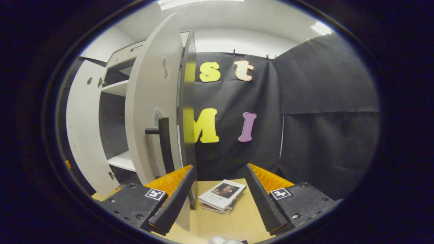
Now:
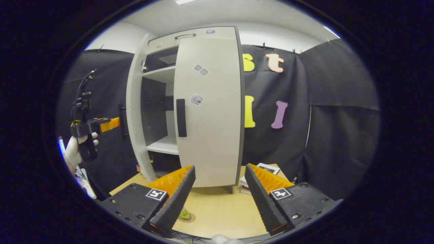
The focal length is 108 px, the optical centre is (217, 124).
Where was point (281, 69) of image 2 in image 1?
[250, 77]
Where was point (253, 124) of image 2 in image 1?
[216, 139]
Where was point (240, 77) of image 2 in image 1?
[178, 89]
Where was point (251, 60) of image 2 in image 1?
[217, 69]
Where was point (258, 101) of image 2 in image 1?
[222, 114]
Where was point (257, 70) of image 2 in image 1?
[222, 79]
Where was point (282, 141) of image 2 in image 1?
[252, 155]
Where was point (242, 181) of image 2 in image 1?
[201, 199]
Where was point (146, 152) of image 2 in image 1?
[108, 165]
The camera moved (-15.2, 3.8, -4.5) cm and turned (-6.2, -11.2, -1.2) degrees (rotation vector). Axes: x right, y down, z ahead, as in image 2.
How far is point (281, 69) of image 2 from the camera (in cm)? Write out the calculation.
In image 1: (250, 77)
Lens distortion: too large to triangulate
Estimated depth ≈ 78.6 cm
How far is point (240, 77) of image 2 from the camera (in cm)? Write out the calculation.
In image 1: (178, 89)
Lens distortion: too large to triangulate
Estimated depth ≈ 37.5 cm
